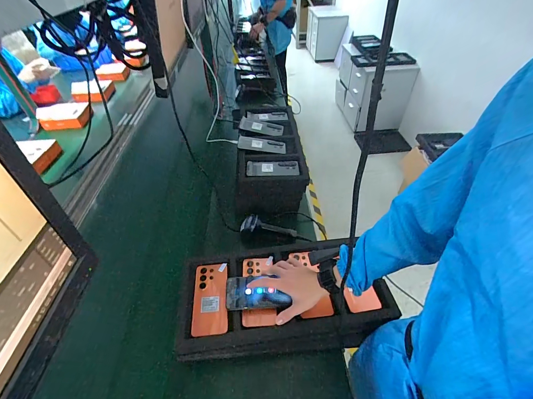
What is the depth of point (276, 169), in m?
0.875
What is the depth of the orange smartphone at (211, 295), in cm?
63.1
